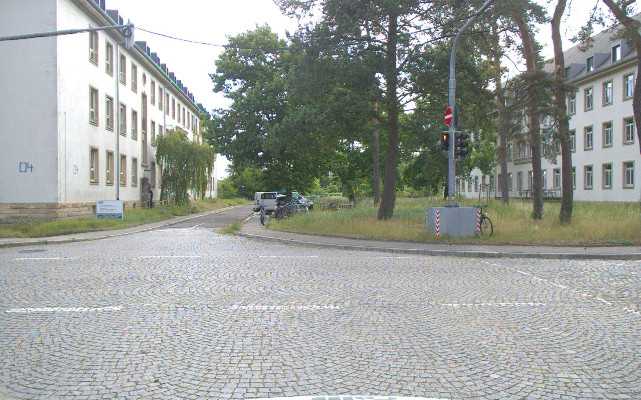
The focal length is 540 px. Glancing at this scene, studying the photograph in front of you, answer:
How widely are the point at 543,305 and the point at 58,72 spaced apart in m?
27.2

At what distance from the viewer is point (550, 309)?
7253 millimetres

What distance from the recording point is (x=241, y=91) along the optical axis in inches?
1592

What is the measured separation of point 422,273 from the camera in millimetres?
10455

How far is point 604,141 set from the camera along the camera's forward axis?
1900 inches

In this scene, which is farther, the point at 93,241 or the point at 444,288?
the point at 93,241

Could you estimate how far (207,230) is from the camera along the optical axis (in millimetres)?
24490

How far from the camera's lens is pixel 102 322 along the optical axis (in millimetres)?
6642

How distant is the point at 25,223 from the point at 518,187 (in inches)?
2160

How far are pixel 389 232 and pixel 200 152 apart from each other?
31365 millimetres

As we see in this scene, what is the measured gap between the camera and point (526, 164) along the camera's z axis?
63339 millimetres

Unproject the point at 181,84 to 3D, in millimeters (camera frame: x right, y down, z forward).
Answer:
(-17098, -12734, 63995)

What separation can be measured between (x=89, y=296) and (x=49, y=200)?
2187 centimetres

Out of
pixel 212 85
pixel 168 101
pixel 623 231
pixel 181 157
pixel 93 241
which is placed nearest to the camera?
pixel 623 231

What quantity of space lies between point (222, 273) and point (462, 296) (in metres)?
4.64

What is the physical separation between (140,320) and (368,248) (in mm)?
10302

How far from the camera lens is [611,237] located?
16.6m

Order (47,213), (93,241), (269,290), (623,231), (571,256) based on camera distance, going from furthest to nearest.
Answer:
(47,213) → (93,241) → (623,231) → (571,256) → (269,290)

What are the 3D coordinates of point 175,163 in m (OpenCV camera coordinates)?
(-13.78, -2.91, 49.32)

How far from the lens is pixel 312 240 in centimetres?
1851

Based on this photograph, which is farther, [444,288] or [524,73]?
[524,73]

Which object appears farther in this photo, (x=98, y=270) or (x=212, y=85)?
(x=212, y=85)

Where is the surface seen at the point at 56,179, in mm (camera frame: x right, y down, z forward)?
(-13775, -819, 27558)
